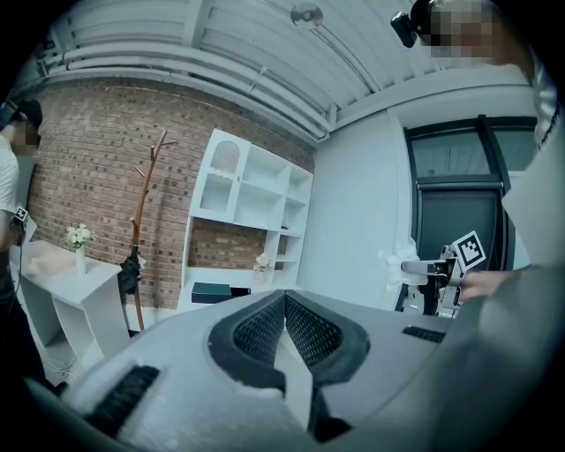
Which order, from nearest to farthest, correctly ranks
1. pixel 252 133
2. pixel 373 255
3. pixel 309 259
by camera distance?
pixel 373 255, pixel 252 133, pixel 309 259

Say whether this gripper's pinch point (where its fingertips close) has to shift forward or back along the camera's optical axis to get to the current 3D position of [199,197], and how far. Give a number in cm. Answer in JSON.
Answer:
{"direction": "forward", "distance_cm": 66.5}

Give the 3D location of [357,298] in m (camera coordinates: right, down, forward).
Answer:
(0.693, 0.673, 1.038)

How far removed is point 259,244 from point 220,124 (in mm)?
1305

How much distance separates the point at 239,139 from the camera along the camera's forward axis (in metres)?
0.888

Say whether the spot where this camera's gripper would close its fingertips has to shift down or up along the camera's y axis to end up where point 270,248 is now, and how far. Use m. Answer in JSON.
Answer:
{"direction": "down", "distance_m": 0.158}

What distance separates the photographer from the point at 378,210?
1051 millimetres

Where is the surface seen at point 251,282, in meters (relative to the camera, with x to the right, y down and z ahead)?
(-0.286, 0.519, 1.152)

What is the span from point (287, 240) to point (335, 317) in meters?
1.428

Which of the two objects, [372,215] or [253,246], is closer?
[372,215]

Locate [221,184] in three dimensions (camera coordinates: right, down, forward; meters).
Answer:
(-0.430, -0.293, 0.869)

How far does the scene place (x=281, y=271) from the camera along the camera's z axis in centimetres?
143.5

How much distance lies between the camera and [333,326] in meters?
0.060

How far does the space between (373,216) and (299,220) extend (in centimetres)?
71.1

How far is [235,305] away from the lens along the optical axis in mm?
82

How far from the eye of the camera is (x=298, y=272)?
65.52 inches

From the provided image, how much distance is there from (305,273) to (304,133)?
1.756 metres

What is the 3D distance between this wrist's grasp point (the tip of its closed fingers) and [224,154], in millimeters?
1018

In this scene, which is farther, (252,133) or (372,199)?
(252,133)

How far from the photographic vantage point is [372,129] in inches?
45.25

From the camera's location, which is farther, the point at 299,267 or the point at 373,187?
the point at 299,267

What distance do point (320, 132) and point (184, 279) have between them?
78.76 inches

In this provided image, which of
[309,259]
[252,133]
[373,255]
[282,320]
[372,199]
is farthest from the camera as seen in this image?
[309,259]

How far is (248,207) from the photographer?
1216 millimetres

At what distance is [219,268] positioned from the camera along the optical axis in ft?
3.814

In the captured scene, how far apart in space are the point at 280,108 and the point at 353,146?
36.68 inches

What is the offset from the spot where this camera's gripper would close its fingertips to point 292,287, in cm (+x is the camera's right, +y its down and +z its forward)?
(9.1, 54.1, 110.1)
